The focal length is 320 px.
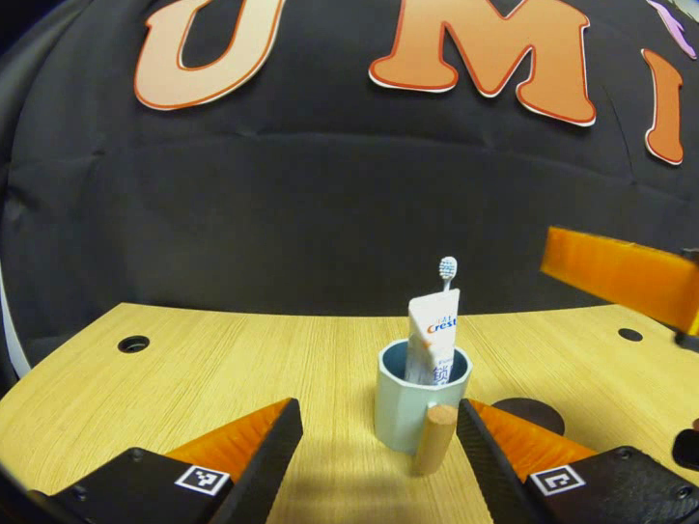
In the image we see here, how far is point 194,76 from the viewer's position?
151 millimetres

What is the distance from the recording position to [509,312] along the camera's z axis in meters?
0.230

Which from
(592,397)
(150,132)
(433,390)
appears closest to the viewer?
(433,390)

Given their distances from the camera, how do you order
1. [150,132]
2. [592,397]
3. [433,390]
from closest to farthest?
[433,390], [592,397], [150,132]

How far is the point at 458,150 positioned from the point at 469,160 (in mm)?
11

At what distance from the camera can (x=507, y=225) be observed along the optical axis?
0.198 m

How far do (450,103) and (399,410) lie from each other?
7.49 inches

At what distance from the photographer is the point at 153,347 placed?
0.167 meters

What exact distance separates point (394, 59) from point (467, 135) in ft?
0.239

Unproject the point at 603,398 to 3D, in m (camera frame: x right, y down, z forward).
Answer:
(0.146, 0.090, 0.116)

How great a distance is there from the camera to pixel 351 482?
0.290 ft

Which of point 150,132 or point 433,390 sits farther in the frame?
point 150,132

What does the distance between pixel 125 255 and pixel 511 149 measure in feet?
0.996

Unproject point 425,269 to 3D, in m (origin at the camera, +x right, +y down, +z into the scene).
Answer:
(0.053, 0.006, 0.212)

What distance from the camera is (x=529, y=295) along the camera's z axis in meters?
0.224

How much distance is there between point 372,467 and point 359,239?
15.2 centimetres

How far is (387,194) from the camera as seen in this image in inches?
7.45

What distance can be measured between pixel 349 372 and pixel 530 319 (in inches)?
6.29

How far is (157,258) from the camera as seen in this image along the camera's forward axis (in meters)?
0.207

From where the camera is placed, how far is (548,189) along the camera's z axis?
186 mm

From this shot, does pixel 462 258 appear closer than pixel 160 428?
No

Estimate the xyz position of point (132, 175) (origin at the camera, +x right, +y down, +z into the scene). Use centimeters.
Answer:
(-16.1, -7.2, 17.9)

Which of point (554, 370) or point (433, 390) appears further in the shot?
point (554, 370)
